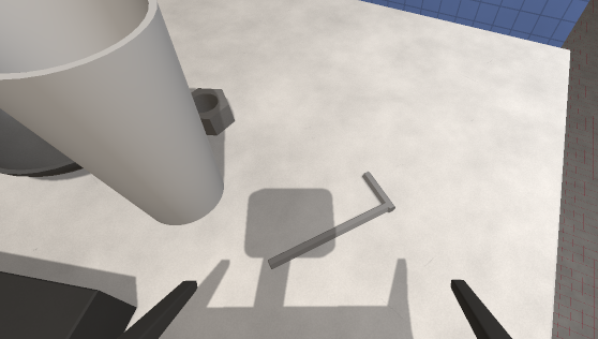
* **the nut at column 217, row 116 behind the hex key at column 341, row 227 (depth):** 2 inches.
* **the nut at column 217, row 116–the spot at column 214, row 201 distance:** 3 inches.
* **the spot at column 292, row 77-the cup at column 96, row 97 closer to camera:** The cup at column 96, row 97.
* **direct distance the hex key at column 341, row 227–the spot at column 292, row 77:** 6 inches.
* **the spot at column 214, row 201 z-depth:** 8 inches.
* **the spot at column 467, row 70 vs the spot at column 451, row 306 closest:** The spot at column 451, row 306.
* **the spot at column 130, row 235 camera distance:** 8 inches.
